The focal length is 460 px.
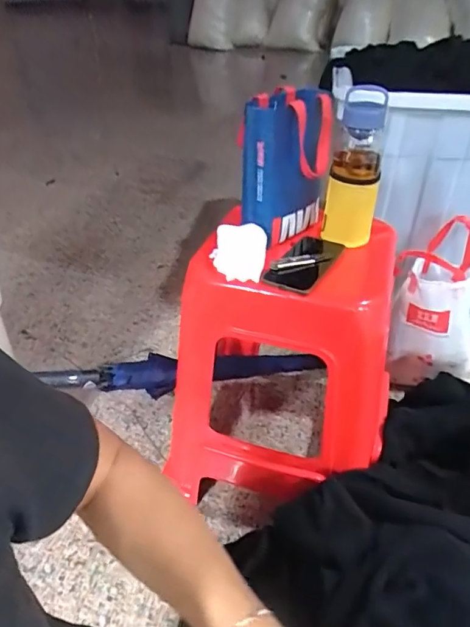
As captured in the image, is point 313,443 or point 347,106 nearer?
point 347,106

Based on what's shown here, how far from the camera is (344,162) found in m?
0.701

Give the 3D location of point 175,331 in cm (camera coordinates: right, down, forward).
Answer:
(-16.7, 5.0, 129.7)

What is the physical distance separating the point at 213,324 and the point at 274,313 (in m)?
0.102

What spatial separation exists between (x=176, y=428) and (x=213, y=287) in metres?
0.298

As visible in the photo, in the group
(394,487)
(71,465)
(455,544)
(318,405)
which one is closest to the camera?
(71,465)

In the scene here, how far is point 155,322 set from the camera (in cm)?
132.1

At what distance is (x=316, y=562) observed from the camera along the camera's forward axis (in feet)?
2.190

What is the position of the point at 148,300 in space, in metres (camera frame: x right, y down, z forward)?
(-0.258, -0.039, 1.393)

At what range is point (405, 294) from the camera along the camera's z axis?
3.354ft

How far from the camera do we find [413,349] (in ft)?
3.539

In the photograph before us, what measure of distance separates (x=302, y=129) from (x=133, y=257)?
45.12 inches

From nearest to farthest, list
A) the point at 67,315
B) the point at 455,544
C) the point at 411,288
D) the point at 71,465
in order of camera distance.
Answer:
the point at 71,465 → the point at 455,544 → the point at 411,288 → the point at 67,315

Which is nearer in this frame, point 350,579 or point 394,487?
point 350,579

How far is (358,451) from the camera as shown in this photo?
2.442 ft

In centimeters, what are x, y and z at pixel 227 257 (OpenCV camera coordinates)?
(-1.2, -8.5, 70.4)

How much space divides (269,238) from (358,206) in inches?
5.79

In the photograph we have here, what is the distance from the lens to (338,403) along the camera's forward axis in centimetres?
71.1

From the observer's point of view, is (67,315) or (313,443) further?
(67,315)

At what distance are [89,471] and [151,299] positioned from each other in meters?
1.082

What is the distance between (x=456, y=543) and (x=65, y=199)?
5.718 feet

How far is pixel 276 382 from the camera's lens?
1158 millimetres

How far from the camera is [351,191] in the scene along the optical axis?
2.295 ft
